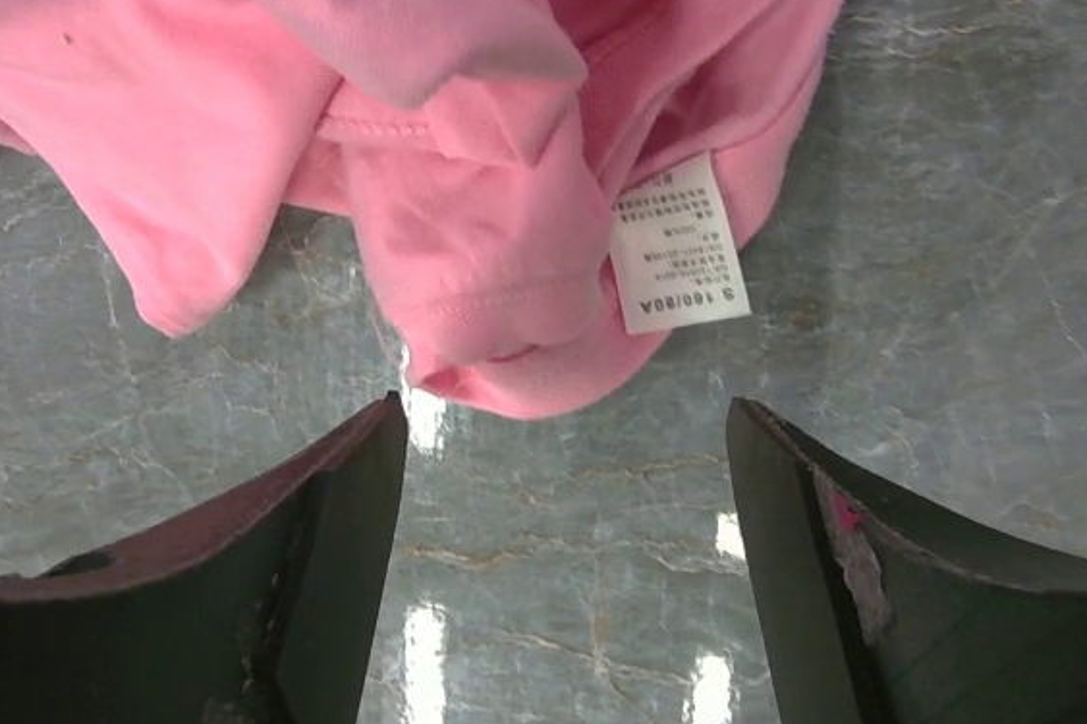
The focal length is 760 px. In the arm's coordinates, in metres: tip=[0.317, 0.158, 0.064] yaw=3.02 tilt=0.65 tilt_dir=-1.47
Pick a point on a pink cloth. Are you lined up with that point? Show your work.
Pink cloth: pixel (439, 45)
Spot straight below the gripper: (585, 376)
Offset right in the image ≈ -0.009 m
Offset up in the image ≈ 0.065 m
Image right, in the arm's axes = (cos(yaw), sin(yaw)) = (cos(3.02), sin(3.02)) = (-0.993, 0.121)
Image up, in the arm's axes = (-sin(yaw), cos(yaw)) = (-0.121, -0.993)
Move = offset right * image right + offset up * image up = -0.009 * (-0.993, 0.121) + 0.065 * (-0.121, -0.993) = (0.001, -0.066) m
Goal = tip + move = (0.317, 0.158) + (0.001, -0.066) = (0.318, 0.092) m
Distance to move = sqrt(0.001^2 + (-0.066)^2) = 0.066 m
Lined up (within 0.02 m)? 0.066 >= 0.02, so no
